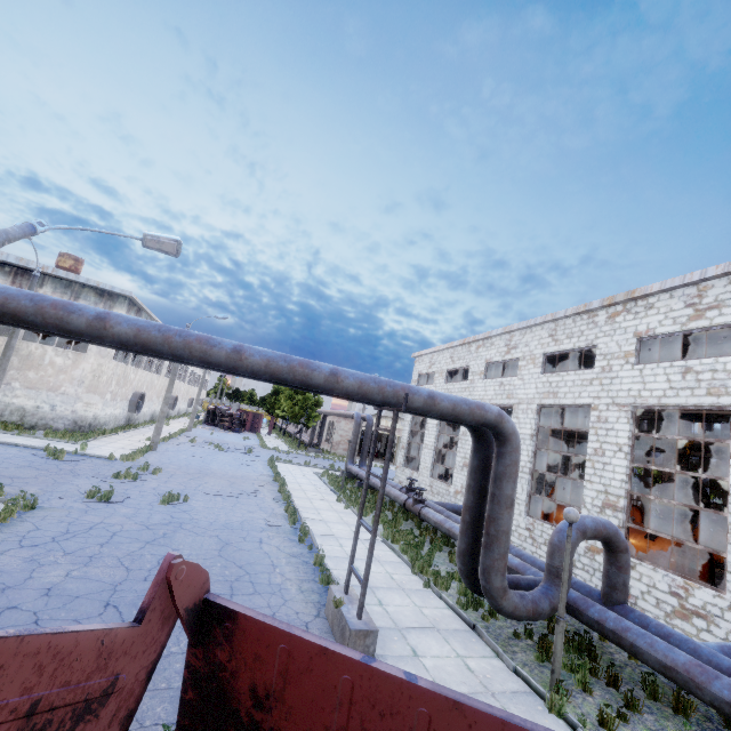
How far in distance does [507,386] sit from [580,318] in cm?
513

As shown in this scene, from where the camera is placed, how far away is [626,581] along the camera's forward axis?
9109 millimetres

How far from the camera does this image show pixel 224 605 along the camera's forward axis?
2668mm

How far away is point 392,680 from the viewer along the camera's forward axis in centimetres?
228

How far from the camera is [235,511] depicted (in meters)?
14.8

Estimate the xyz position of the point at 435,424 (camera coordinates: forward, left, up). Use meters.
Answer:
(25.98, -4.99, -4.18)

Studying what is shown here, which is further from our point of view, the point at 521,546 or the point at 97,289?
the point at 97,289

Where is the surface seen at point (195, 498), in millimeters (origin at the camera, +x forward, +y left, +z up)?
(15398, 7146, -5606)

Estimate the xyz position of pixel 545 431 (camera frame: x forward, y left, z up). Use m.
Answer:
(35.25, -17.35, -6.33)

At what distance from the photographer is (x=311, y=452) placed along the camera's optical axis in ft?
143

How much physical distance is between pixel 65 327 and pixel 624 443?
16.3 metres

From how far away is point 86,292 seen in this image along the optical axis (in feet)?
81.4

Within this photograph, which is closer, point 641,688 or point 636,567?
point 641,688

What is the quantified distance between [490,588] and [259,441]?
38949mm

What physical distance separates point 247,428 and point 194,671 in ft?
191

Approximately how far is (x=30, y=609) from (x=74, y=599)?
2.21ft

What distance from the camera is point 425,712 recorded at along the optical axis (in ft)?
7.25

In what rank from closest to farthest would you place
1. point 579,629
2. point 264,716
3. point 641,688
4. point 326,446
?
point 264,716
point 641,688
point 579,629
point 326,446

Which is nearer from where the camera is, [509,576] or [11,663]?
[11,663]

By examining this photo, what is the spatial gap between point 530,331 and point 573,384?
421 cm

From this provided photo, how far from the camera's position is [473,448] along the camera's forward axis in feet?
31.2

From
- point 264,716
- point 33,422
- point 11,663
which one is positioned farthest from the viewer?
point 33,422

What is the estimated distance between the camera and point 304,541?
12523 mm
